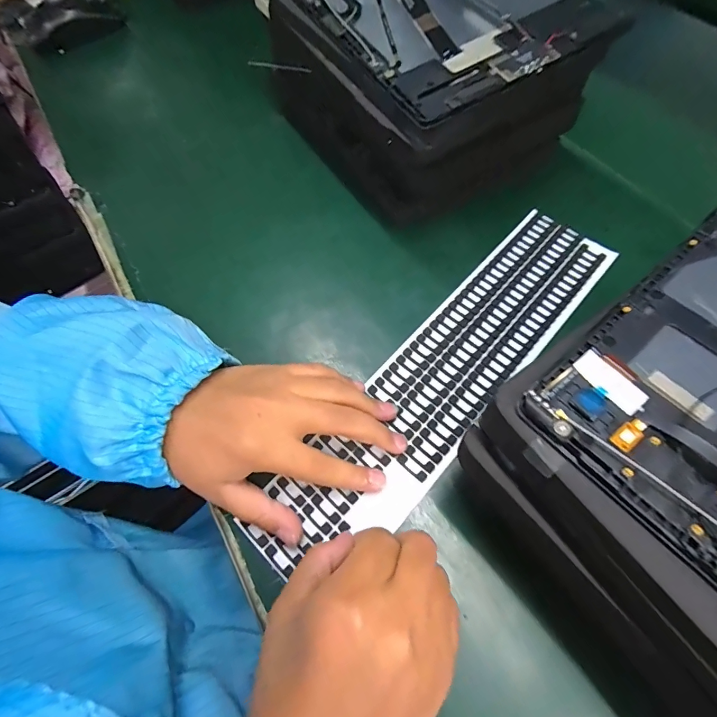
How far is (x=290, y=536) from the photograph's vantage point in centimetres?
21.5

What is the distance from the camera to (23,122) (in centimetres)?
62.8

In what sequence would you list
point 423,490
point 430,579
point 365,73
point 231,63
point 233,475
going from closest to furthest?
point 430,579 → point 233,475 → point 423,490 → point 365,73 → point 231,63

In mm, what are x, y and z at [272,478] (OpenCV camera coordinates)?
(-49, 69, 240)

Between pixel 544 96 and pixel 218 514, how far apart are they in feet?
1.066

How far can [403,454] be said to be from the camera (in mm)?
241

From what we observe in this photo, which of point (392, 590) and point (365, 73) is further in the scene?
point (365, 73)

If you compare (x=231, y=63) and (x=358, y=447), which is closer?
(x=358, y=447)

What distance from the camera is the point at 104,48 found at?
48.7cm

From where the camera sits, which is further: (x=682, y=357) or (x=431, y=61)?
(x=431, y=61)

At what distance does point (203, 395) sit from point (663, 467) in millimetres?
201

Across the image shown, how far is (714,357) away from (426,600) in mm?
138

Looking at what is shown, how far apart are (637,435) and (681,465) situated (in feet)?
0.046

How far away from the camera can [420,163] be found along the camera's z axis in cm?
26.1

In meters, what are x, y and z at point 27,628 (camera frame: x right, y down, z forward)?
(-0.143, 0.117, 0.181)

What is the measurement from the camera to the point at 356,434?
22.1cm

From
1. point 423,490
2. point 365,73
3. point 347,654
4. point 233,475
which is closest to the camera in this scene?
point 347,654

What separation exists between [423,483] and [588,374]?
121 millimetres

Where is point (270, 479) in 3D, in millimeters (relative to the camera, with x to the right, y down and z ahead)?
(-50, 69, 239)

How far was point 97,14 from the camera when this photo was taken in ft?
1.567

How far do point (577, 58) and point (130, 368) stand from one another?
12.40 inches

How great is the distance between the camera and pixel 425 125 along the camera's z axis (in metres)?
0.234

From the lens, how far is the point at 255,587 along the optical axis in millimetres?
216
